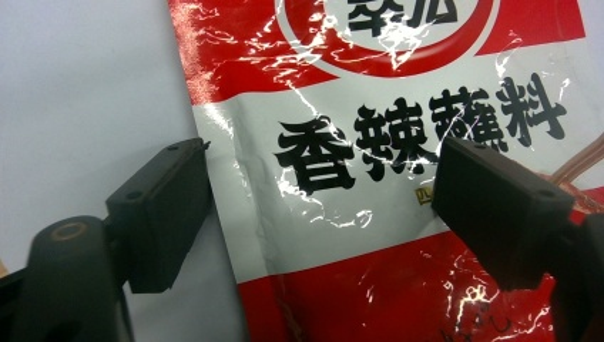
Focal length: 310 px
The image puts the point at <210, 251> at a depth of 9.8 cm.
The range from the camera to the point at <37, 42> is 9.6 cm.
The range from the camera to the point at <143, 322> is 9.2 cm.
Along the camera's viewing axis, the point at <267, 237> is 9.7 cm out.
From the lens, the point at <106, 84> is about 9.8 cm away.
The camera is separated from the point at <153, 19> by 10.2 cm.
